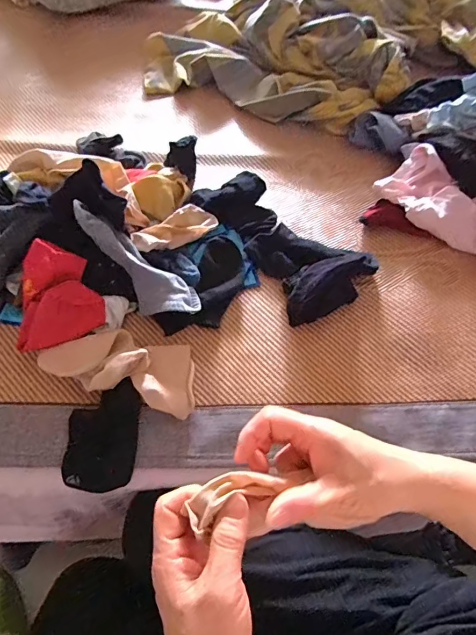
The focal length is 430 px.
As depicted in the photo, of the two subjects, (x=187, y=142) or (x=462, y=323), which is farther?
(x=187, y=142)

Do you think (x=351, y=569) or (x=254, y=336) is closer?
(x=351, y=569)

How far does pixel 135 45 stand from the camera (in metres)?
0.91

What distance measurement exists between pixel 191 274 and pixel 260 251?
0.11 metres

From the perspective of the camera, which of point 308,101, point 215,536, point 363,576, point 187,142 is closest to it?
point 215,536

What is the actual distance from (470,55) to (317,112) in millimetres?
360

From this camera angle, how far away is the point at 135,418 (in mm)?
496

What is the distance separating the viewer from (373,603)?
403 mm

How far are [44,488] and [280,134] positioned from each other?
65.5 cm

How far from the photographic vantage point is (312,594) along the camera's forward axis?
1.360 ft

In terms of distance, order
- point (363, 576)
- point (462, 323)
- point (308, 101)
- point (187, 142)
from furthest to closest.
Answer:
point (308, 101) > point (187, 142) > point (462, 323) > point (363, 576)

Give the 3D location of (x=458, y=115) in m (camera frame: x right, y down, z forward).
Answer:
(0.330, -0.303, 0.642)

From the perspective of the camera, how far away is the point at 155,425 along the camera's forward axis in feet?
1.63

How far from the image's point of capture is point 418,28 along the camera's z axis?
33.07 inches

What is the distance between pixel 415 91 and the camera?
732 millimetres

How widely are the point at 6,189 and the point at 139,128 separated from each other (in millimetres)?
266

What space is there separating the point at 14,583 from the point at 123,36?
1.12 meters

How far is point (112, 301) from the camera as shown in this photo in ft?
1.79

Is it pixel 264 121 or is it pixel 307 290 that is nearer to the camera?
pixel 307 290

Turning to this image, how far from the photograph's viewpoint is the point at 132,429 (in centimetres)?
49.4

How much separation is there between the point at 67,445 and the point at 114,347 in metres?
0.12

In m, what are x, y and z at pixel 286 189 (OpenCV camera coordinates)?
(0.078, -0.207, 0.693)

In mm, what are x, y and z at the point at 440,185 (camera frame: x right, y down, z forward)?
(302, -196, 638)
